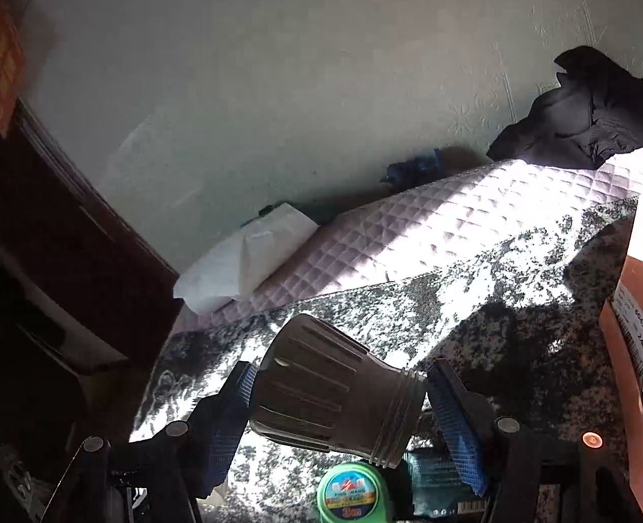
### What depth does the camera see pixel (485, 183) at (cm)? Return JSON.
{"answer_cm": 33.4}

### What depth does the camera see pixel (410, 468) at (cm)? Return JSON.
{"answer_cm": 17.4}

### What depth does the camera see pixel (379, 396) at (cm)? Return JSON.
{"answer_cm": 10.2}

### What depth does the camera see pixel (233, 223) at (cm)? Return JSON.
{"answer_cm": 60.9}

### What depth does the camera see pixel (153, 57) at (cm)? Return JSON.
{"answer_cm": 37.0}

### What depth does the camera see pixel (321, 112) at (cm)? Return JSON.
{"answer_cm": 42.5}

